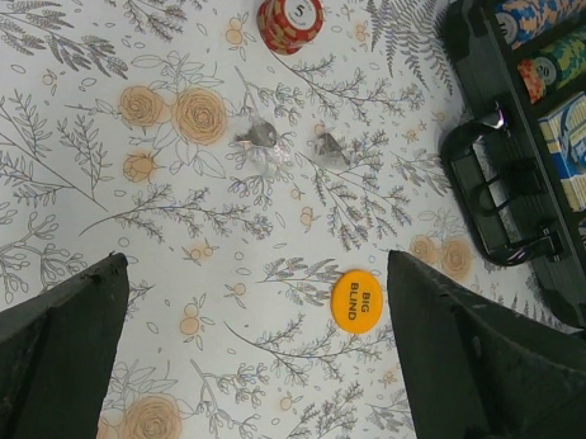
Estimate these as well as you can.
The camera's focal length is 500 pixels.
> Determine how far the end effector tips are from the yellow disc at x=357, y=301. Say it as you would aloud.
twenty-five centimetres
